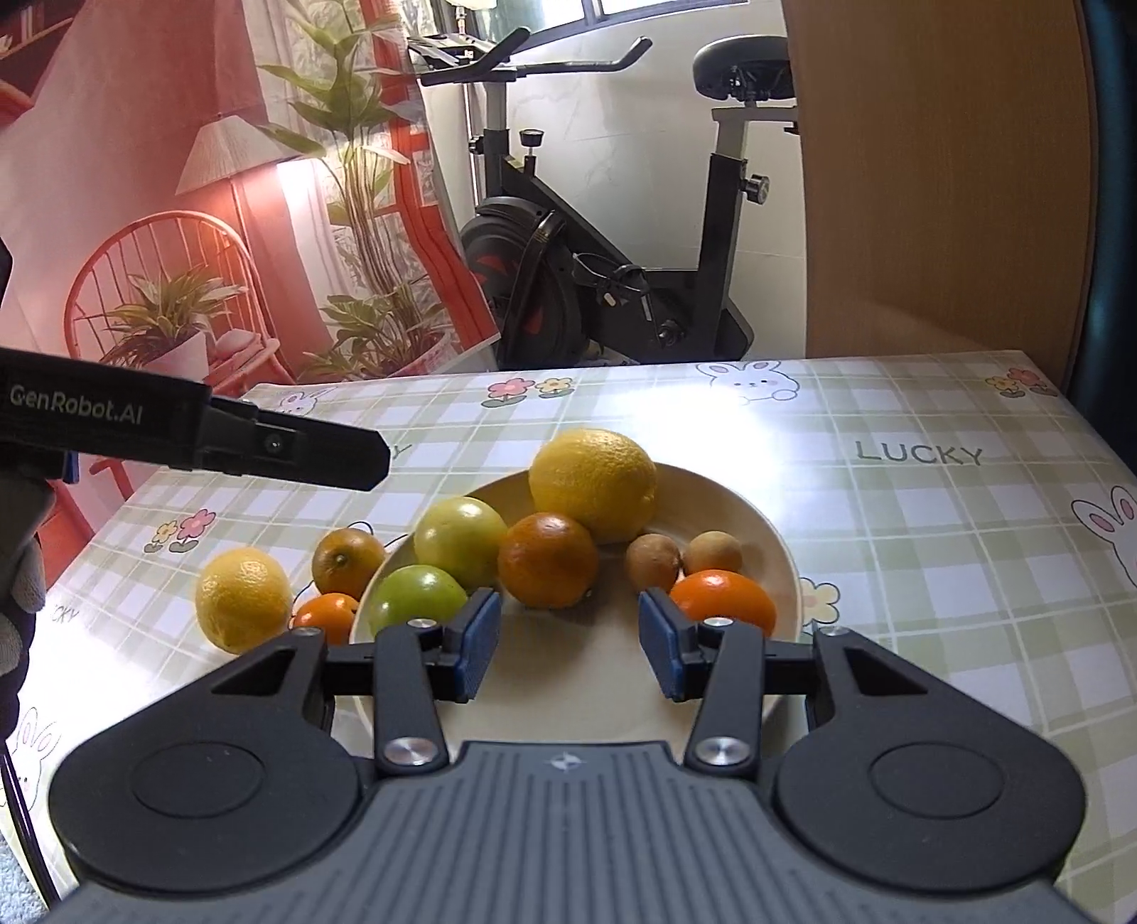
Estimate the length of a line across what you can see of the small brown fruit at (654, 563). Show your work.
Actual size ~ 2.3 cm
Endpoints: (625, 563), (679, 563)
Apparent size = 679 - 625 = 54 px
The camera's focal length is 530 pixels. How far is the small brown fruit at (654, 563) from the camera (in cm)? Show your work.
Depth = focal length * actual size / apparent size = 530 * 2.3 / 54 = 22.6 cm
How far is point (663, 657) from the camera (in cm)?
10.6
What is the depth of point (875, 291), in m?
0.453
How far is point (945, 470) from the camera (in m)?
0.257
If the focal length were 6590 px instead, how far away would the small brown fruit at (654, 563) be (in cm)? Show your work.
Depth = focal length * actual size / apparent size = 6590 * 2.3 / 54 = 280.7 cm
